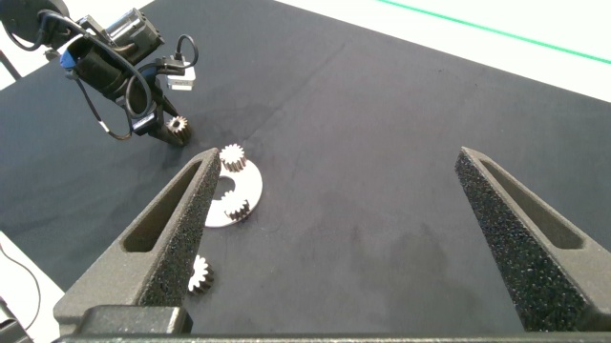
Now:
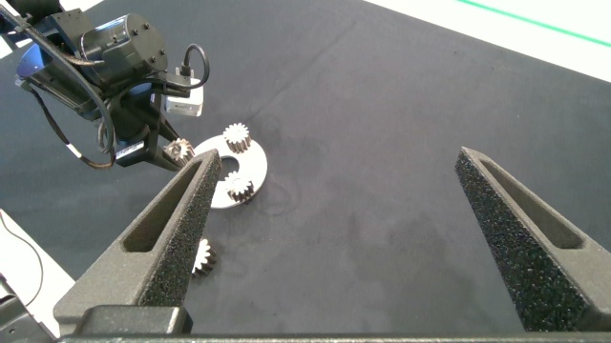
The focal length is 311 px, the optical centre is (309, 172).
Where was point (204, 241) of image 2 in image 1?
[202, 259]
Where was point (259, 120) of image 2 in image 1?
[254, 140]
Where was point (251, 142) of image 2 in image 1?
[246, 162]
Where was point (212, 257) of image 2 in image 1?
[210, 275]
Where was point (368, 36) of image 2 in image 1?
[356, 58]
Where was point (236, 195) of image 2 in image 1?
[232, 214]
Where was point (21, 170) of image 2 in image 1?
[22, 194]
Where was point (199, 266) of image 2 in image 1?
[197, 283]
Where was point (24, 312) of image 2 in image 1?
[23, 335]
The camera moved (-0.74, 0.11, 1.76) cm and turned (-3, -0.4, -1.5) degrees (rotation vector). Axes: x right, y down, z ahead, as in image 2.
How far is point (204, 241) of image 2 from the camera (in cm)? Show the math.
Match in image 1: (202, 259)
Lens distortion: small
Without the rotation = (202, 259) rotated by (3, 0.4, 1.5) degrees = (204, 239)
Shift in y = 239 - 241 = -2 px, too small to triangulate
Estimated depth ≈ 44.1 cm
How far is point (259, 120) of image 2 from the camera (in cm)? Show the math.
Match in image 1: (254, 140)
Lens distortion: small
Without the rotation = (254, 140) rotated by (3, 0.4, 1.5) degrees = (257, 122)
Shift in x = 257 - 259 = -2 px, too small to triangulate
Estimated depth ≈ 56.7 cm
